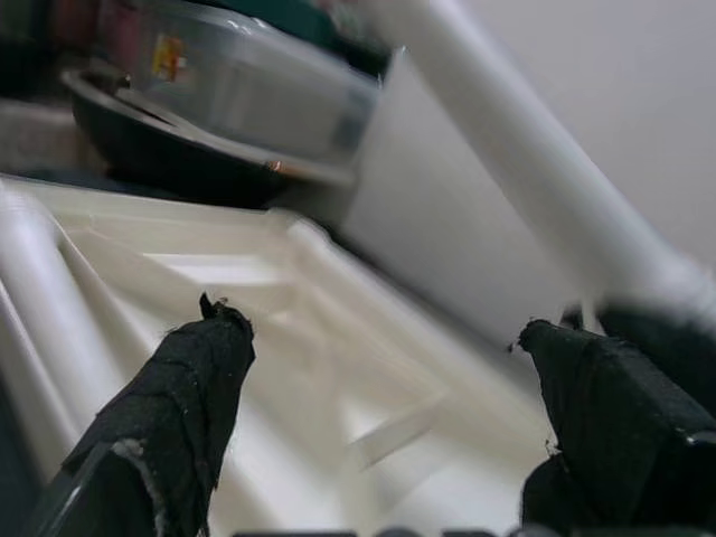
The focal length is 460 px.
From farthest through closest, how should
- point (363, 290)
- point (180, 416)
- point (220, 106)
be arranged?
point (220, 106) → point (363, 290) → point (180, 416)

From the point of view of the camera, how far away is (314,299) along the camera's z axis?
41.1 centimetres

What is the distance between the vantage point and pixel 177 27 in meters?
0.563

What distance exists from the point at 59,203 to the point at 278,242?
0.211 meters

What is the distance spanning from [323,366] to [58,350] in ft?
0.541

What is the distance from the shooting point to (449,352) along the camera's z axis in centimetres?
37.9

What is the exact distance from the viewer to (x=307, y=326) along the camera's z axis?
0.384 metres

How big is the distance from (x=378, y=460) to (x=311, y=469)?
47 mm

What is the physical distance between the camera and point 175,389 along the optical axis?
6.8 centimetres

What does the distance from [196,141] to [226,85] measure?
0.075 m

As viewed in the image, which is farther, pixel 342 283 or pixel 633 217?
pixel 342 283

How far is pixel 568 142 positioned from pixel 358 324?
0.815 feet

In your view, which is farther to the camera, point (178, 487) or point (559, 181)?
point (559, 181)

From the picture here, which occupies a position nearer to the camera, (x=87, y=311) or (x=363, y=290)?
(x=87, y=311)

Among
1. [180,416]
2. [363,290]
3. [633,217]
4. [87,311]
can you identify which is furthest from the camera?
[363,290]

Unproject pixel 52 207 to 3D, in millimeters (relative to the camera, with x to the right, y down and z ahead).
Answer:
(-233, -46, 339)

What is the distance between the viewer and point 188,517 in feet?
0.235

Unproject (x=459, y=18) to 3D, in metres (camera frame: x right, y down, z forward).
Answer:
(0.044, -0.113, 0.204)

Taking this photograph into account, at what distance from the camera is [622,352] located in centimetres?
7.8

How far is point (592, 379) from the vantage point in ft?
0.259

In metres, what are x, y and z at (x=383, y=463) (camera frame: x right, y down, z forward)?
(0.012, 0.111, 0.259)

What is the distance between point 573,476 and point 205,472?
6.7 centimetres

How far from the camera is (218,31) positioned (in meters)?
0.516
